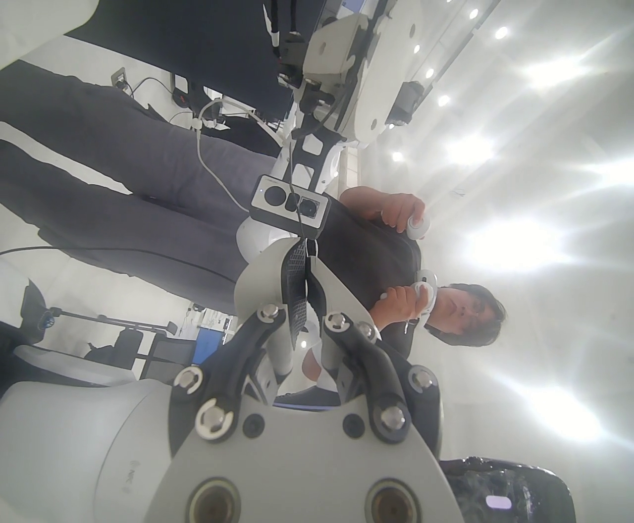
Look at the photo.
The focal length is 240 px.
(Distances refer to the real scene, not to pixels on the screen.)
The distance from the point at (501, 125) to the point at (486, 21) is 9 feet.
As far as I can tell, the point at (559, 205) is 7 feet from the camera.
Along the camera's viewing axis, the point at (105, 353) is 5 feet out.
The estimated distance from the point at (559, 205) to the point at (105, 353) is 14 feet.
